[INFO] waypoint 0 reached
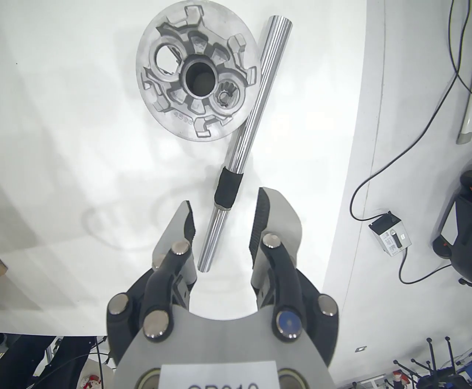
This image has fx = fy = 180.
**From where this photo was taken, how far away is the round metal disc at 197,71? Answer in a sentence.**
The camera is separated from the round metal disc at 197,71 by 8.2 centimeters.

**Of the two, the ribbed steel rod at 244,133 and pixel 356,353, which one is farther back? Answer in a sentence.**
Comparing how far the ribbed steel rod at 244,133 and pixel 356,353 are from the camera, the farther is pixel 356,353.

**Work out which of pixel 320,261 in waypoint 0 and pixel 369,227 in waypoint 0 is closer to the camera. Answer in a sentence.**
Looking at pixel 320,261 in waypoint 0 and pixel 369,227 in waypoint 0, what sits nearer the lens is pixel 320,261 in waypoint 0.

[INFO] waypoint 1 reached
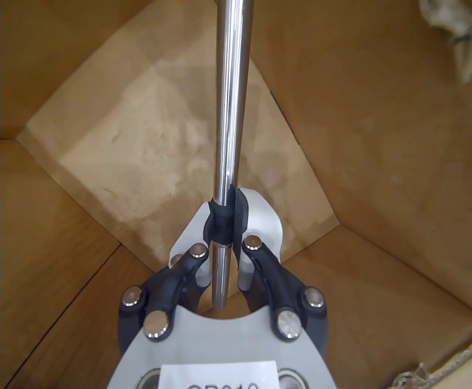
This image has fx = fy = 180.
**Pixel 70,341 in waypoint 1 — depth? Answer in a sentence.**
The z-distance from the camera to pixel 70,341 in waypoint 1 is 10.9 centimeters.

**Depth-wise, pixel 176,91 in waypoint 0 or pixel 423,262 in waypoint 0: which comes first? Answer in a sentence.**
Of pixel 176,91 in waypoint 0 and pixel 423,262 in waypoint 0, nearest the camera position is pixel 176,91 in waypoint 0.

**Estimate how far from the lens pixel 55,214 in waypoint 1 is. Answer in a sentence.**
Along the camera's viewing axis, pixel 55,214 in waypoint 1 is 15.3 centimeters out.

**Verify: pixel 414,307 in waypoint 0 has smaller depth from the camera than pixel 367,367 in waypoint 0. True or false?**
true

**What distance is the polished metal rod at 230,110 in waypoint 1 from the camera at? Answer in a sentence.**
The polished metal rod at 230,110 in waypoint 1 is at a depth of 9.2 centimeters.

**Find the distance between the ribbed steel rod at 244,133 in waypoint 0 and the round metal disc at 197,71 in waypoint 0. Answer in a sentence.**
The distance of the ribbed steel rod at 244,133 in waypoint 0 from the round metal disc at 197,71 in waypoint 0 is about 6.5 centimeters.

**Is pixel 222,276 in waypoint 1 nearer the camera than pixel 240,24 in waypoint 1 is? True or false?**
false

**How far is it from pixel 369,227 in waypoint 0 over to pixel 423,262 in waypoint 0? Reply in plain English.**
Straight-line distance, pixel 369,227 in waypoint 0 to pixel 423,262 in waypoint 0: 62.6 centimeters.

